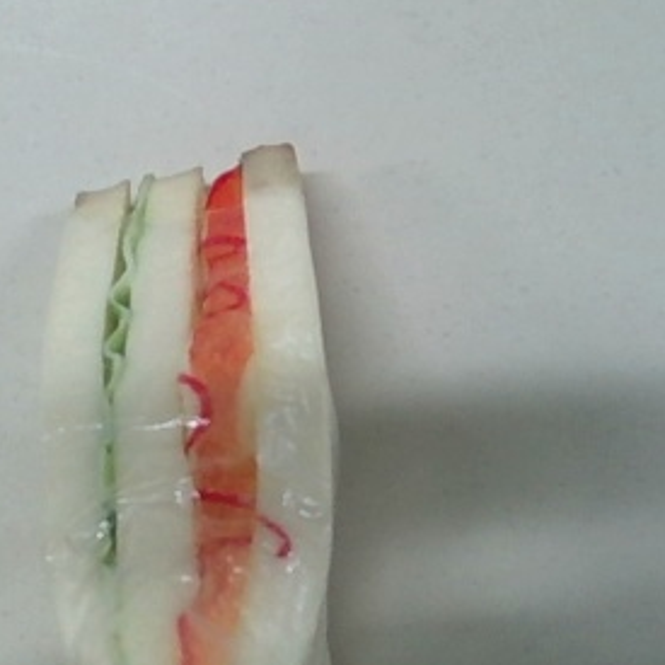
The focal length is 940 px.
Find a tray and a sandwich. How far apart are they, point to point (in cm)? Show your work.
Tray: at (639, 175), depth ~ 20.7 cm
Sandwich: at (192, 513), depth ~ 14.0 cm
Offset in the image plane ~ 11.6 cm
Depth offset = 20.7 - 14.0 = 6.7 cm
Straight-line distance = sqrt(offset in the image plane**2 + depth offset**2) = sqrt(11.6**2 + 6.7**2) = 13.4 cm
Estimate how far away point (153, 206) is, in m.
0.173
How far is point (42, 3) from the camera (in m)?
0.203
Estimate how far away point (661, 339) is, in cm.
21.2
